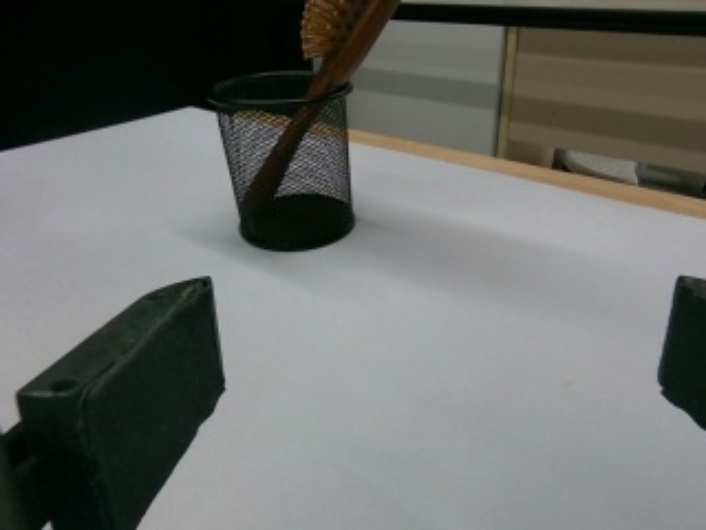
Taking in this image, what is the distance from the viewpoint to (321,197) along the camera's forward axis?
312 millimetres

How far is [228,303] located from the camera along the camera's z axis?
276mm

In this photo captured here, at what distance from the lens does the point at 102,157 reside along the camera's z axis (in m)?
0.51

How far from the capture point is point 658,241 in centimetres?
30.9

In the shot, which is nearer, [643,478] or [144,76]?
[643,478]

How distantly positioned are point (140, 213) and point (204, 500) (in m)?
0.27

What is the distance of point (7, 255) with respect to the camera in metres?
0.34

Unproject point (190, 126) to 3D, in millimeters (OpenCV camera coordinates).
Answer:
(-195, -168, 603)

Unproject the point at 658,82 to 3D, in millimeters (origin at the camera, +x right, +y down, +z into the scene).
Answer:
(787, -470, 1158)

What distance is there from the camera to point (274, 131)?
28.2 centimetres

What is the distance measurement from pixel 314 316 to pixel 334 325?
14 mm

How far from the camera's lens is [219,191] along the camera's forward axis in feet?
1.38

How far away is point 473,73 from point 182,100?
0.91 metres

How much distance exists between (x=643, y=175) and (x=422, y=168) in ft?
5.77

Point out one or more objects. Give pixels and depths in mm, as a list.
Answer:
- brush handle (323,82): 289 mm
- cup (292,162): 294 mm

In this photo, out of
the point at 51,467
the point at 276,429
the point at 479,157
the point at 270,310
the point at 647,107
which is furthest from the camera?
the point at 647,107

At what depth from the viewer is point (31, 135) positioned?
4.270 feet

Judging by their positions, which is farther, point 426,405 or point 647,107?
point 647,107
